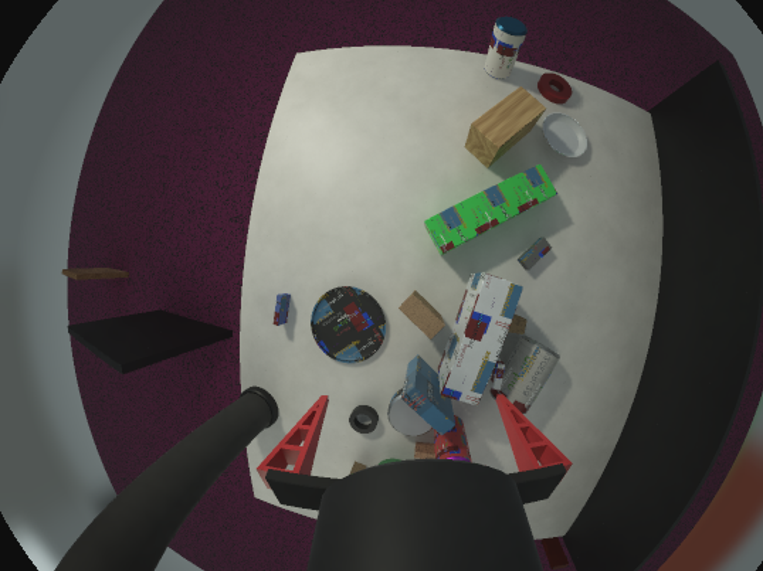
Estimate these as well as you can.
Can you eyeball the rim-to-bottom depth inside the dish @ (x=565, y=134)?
1.3cm

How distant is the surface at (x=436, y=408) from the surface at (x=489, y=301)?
14.6cm

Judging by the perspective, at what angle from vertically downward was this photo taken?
9 deg

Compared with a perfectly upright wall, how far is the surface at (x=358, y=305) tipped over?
89 deg

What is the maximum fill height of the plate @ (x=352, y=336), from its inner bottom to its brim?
0.7cm

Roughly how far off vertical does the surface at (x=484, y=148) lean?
0 deg

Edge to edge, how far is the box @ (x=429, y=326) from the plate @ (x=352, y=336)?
3.6cm

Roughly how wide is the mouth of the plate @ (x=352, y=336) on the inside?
12.5cm

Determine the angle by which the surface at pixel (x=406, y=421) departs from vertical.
90 deg

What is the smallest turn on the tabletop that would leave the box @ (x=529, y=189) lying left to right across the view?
29 deg

